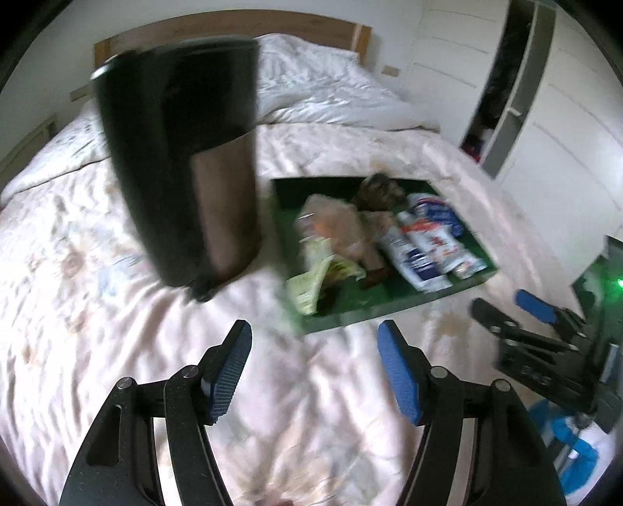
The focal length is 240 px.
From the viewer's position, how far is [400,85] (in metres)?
1.545

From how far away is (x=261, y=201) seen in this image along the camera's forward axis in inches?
13.34

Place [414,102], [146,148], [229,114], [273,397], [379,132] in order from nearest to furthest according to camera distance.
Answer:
[146,148], [229,114], [273,397], [379,132], [414,102]

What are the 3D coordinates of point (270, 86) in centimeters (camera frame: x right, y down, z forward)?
(-17.0, -69.9, 75.3)

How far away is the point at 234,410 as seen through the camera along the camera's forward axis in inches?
6.41

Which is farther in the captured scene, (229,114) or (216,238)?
(216,238)

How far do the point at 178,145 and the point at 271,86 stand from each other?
2.887 ft

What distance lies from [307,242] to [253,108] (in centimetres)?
12.3

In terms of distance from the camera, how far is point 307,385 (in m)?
0.192

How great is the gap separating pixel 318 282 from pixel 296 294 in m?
0.032

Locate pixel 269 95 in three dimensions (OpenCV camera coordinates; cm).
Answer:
(-12.4, -47.7, 55.5)

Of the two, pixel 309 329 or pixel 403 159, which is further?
pixel 403 159

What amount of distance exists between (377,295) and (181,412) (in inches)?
9.55

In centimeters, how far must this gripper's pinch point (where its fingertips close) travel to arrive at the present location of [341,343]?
10.7

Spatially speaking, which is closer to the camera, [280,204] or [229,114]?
[229,114]

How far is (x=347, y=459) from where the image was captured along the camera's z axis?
0.148 meters

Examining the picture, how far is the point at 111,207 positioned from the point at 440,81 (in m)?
1.990

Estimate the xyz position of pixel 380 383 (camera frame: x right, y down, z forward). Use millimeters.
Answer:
(62, 111, 194)

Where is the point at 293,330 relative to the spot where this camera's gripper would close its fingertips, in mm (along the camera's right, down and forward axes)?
(-18, 30, 91)

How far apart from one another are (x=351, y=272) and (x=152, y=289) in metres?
0.210

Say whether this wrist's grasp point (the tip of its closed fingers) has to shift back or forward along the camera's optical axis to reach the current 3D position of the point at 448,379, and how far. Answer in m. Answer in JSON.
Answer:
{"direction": "back", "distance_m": 0.062}

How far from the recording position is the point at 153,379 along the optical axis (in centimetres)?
16.0

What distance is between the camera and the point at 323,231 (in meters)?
0.227

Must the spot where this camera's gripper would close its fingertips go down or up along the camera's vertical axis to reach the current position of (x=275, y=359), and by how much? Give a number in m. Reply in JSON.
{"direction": "down", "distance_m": 0.051}

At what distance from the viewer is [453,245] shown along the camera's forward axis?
0.290m

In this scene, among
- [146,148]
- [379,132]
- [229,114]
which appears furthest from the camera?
[379,132]

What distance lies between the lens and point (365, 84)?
951 millimetres
